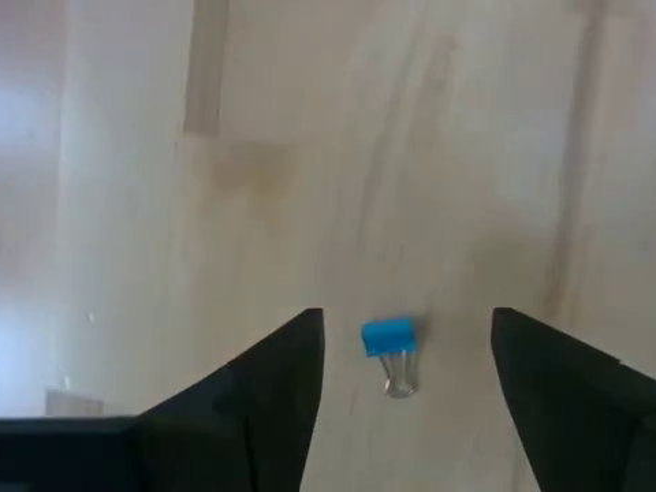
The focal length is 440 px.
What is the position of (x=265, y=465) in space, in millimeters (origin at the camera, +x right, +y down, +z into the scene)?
(-9, 32, 66)

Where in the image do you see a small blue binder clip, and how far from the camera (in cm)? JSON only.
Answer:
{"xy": [391, 338], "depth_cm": 12.7}

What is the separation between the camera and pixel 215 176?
0.461 feet

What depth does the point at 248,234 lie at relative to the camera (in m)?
0.139

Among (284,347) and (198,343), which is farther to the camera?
(198,343)

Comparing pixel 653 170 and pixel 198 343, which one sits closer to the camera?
pixel 653 170

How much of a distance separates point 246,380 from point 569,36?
119 mm

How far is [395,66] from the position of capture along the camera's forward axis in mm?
125

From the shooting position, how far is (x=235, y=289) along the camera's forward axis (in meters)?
0.142

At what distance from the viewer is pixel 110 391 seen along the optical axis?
0.155 m

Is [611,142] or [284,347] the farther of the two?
[611,142]

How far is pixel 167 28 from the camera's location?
14.0cm

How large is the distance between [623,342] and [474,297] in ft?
0.142

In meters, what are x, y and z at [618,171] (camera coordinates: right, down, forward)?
(0.079, -0.020, 0.114)

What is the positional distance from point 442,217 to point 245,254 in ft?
0.200

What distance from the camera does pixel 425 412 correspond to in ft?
0.430

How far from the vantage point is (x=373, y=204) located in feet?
0.426

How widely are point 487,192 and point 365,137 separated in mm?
38
